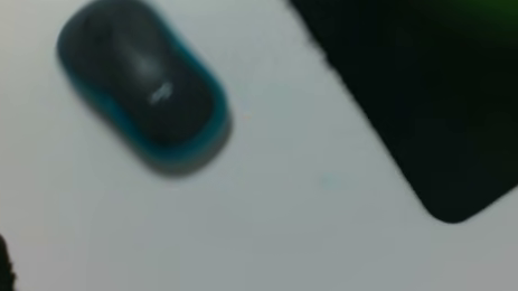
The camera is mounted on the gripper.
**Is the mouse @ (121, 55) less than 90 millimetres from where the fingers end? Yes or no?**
No

